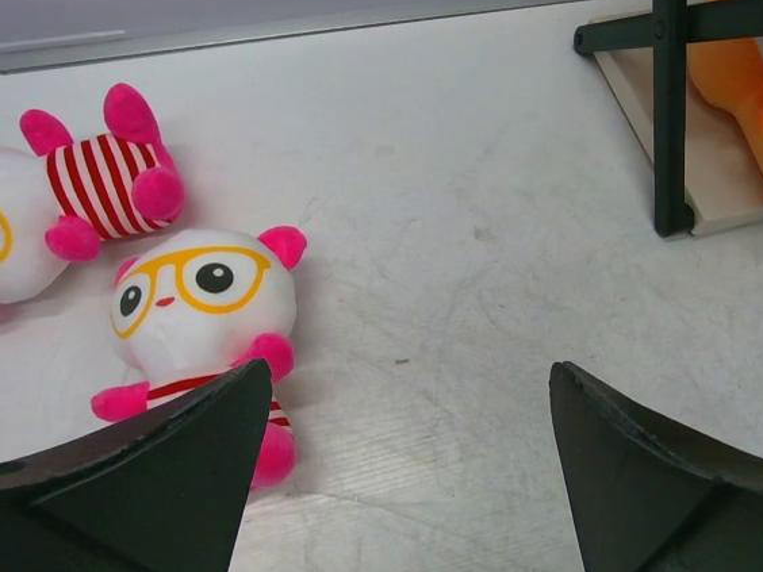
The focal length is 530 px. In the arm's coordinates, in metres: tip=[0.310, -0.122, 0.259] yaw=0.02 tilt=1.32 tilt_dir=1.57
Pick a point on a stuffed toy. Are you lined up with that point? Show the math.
Stuffed toy: pixel (79, 195)
Spot straight below the gripper: (407, 480)
Gap right in the picture ≈ -0.237 m
Gap up in the picture ≈ 0.180 m
Picture right, in the arm's axes = (cos(yaw), sin(yaw)) = (cos(0.02), sin(0.02)) = (1.000, 0.020)
Picture up, in the arm's axes = (-sin(yaw), cos(yaw)) = (-0.020, 1.000)
Move = gap right · picture right + gap up · picture up = -0.237 · (1.000, 0.020) + 0.180 · (-0.020, 1.000) = (-0.241, 0.175) m
New position = tip + move = (0.310, -0.122) + (-0.241, 0.175) = (0.069, 0.053) m
Length of the move = √((-0.241)² + 0.175²) = 0.298 m
Lined up (within 0.02 m)? 0.298 ≥ 0.02, so no
